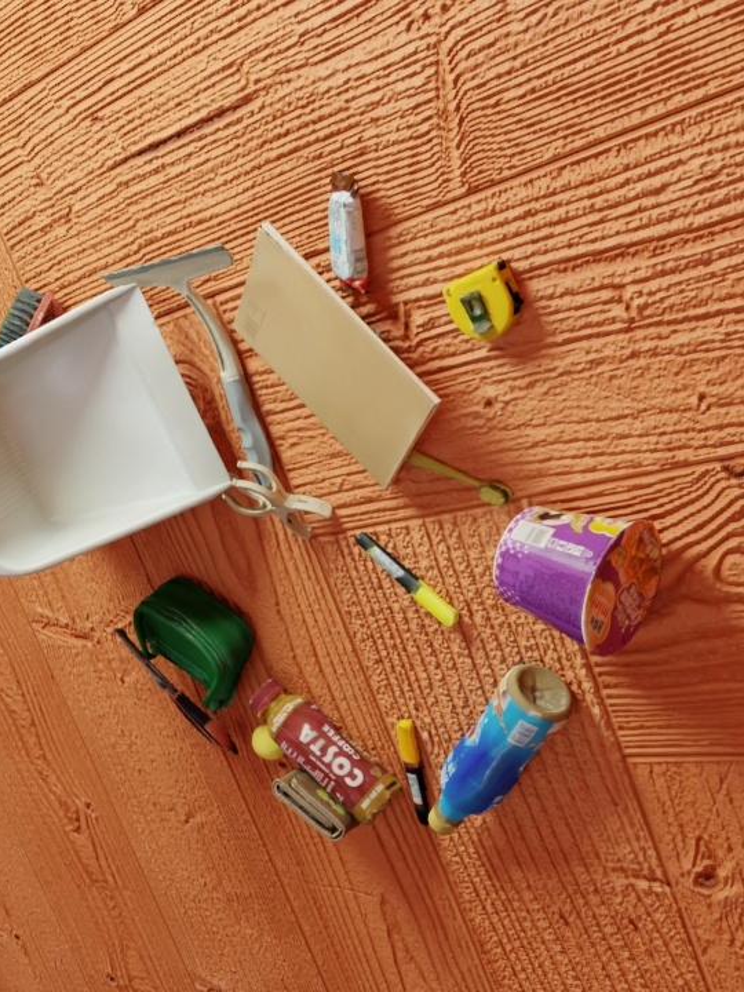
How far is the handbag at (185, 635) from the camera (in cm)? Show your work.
Edges: (139, 603), (236, 690)
Real size parallel to the image plane ~ 14.0 cm
Size in the image = sqrt((236 - 139)**2 + (690 - 603)**2) = 130 px
Focal length ~ 1260 px
Depth = focal length * real size / size in the image = 1260 * 14.0 / 130 = 135.7 cm
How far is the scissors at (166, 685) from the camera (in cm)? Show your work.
Edges: (113, 633), (234, 753)
Real size parallel to the image plane ~ 18.3 cm
Size in the image = sqrt((234 - 113)**2 + (753 - 633)**2) = 170 px
Depth = focal length * real size / size in the image = 1260 * 18.3 / 170 = 135.6 cm
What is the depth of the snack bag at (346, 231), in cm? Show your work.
Edges: (338, 170), (353, 290)
Real size parallel to the image plane ~ 10.0 cm
Size in the image = sqrt((353 - 338)**2 + (290 - 170)**2) = 121 px
Depth = focal length * real size / size in the image = 1260 * 10.0 / 121 = 104.1 cm
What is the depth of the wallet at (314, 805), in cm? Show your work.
Edges: (281, 775), (344, 836)
Real size parallel to the image plane ~ 9.0 cm
Size in the image = sqrt((344 - 281)**2 + (836 - 775)**2) = 88 px
Depth = focal length * real size / size in the image = 1260 * 9.0 / 88 = 128.9 cm
